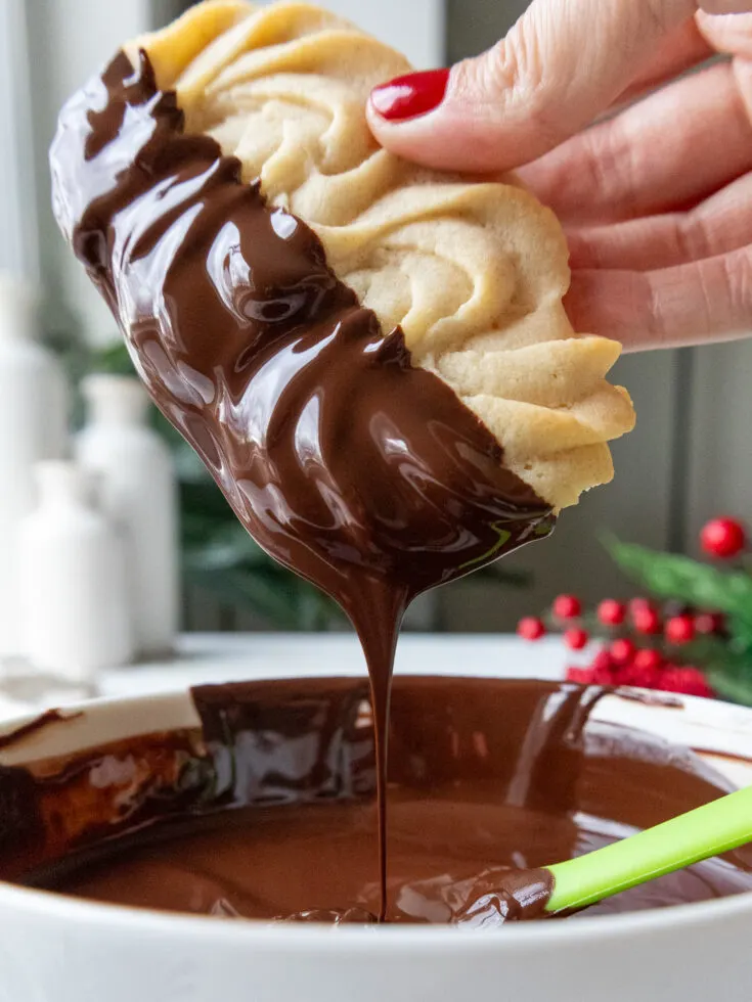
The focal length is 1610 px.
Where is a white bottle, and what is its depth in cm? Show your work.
Position in the image: (135, 500)
Endpoints: (108, 375), (168, 651)
Apparent size = √((168 − 108)² + (651 − 375)²) = 282 px
Real size ≈ 13.0 cm
Distance from the camera = focal length × real size ÷ apparent size = 1610 × 13.0 ÷ 282 = 74.2 cm
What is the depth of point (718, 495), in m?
0.928
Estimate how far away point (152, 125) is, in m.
0.330
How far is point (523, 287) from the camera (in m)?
0.335
